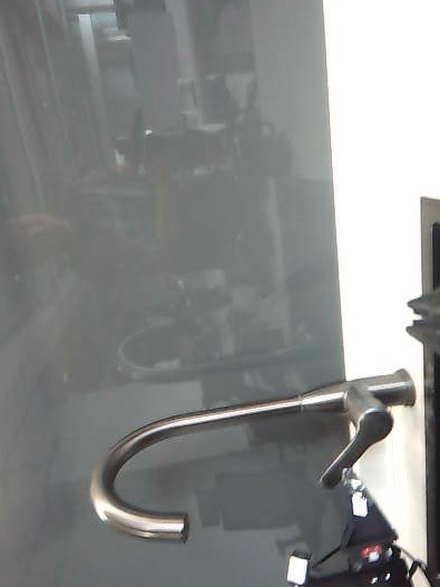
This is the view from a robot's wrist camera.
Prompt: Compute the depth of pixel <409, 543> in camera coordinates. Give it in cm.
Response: about 72.9 centimetres

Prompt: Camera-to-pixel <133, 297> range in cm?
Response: about 65.5 centimetres

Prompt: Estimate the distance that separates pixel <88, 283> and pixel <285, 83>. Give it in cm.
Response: about 34.8 centimetres

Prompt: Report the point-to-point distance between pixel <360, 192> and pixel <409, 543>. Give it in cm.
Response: about 49.7 centimetres

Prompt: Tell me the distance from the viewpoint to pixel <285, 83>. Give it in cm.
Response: about 60.9 centimetres

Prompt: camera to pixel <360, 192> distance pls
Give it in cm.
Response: about 63.9 centimetres

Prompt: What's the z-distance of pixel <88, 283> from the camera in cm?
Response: about 64.3 centimetres

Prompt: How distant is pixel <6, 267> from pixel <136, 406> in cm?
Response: about 24.7 centimetres

